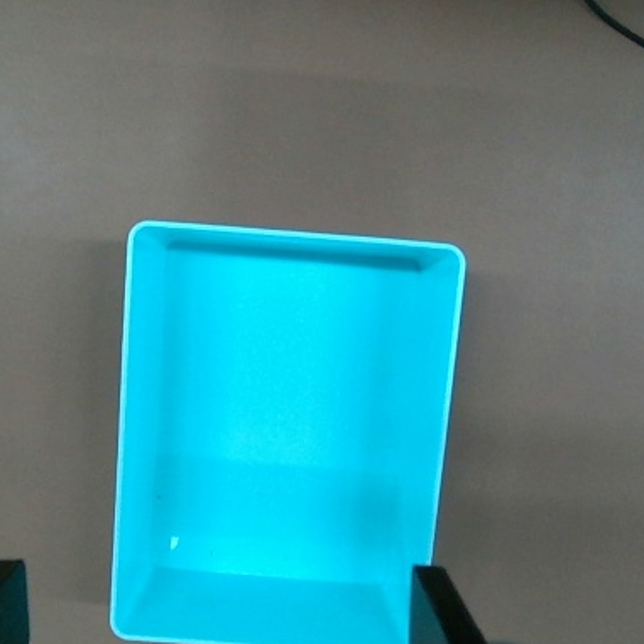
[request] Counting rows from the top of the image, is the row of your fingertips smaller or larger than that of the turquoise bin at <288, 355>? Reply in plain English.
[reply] The row number is larger for the fingertips.
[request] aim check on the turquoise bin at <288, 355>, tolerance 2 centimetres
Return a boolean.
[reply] False
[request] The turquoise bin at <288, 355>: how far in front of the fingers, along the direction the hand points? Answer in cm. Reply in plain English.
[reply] Moving straight along its axis, the tool tip reaches the level of the turquoise bin at <288, 355> after 41.7 centimetres.
